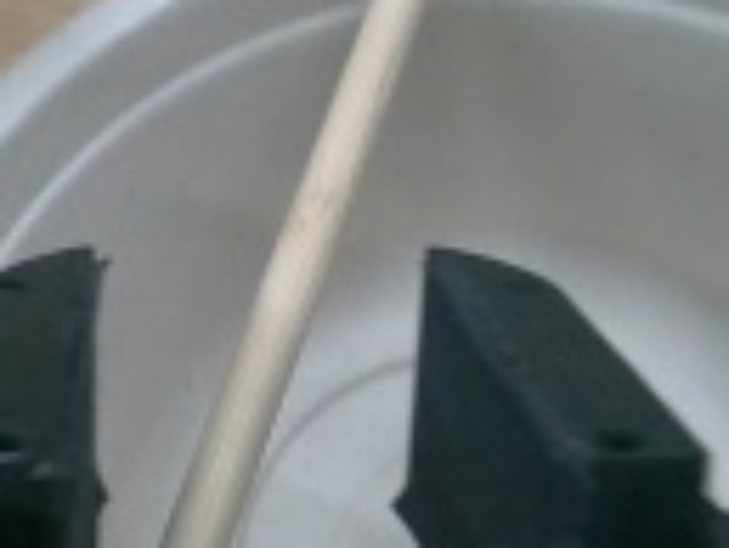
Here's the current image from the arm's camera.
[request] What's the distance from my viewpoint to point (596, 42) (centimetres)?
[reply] The camera is 14.5 centimetres from point (596, 42).
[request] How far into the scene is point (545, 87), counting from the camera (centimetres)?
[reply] Roughly 15.2 centimetres from the viewpoint.
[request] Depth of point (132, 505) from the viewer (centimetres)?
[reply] Somewhere near 15.8 centimetres.
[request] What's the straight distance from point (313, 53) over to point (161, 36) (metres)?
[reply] My estimate is 0.019 metres.
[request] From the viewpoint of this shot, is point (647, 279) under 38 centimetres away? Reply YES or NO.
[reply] YES
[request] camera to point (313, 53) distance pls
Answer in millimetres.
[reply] Close to 142 millimetres.
